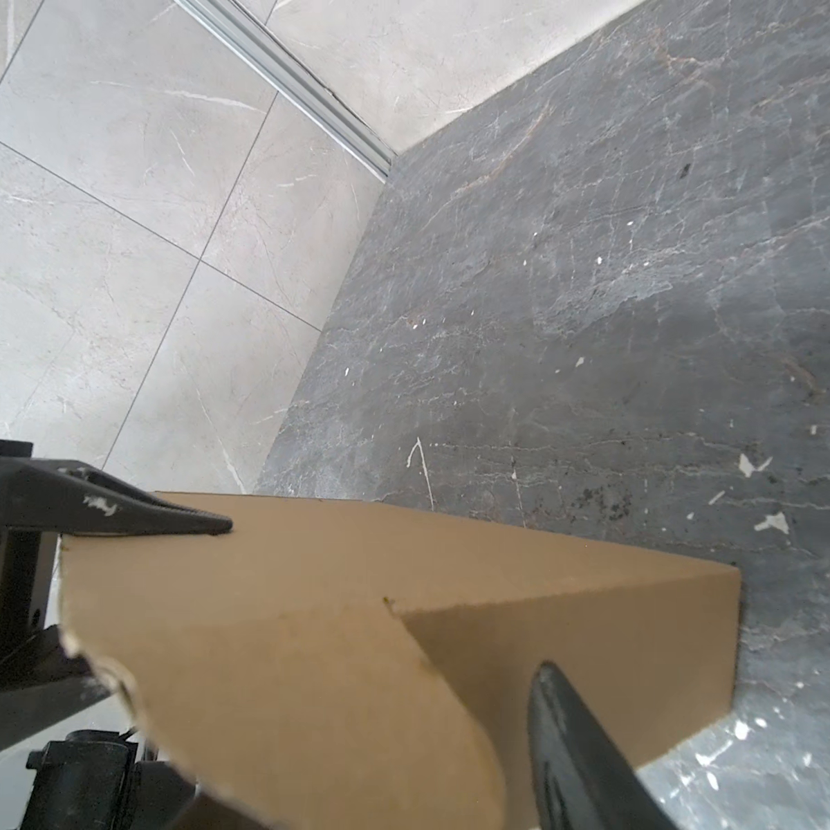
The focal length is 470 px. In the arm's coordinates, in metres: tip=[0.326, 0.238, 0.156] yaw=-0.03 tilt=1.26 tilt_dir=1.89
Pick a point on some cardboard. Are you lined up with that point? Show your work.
Cardboard: pixel (324, 649)
Where the gripper would land if lowered straight down: (707, 728)
Offset right in the image ≈ 0.006 m (measured parallel to the ground, though from here the point appears left of the landing spot)
Offset up in the image ≈ 0.001 m
Image right, in the arm's axes = (cos(yaw), sin(yaw)) = (cos(-0.03), sin(-0.03)) = (1.000, -0.030)
Image up, in the arm's axes = (-sin(yaw), cos(yaw)) = (0.030, 1.000)
Move = offset right * image right + offset up * image up = 0.006 * (1.000, -0.030) + 0.001 * (0.030, 1.000) = (0.006, 0.001) m
New position = tip + move = (0.326, 0.238) + (0.006, 0.001) = (0.332, 0.239) m
Distance to move = sqrt(0.006^2 + 0.001^2) = 0.006 m
Lined up (within 0.02 m)? 0.006 < 0.02, so yes
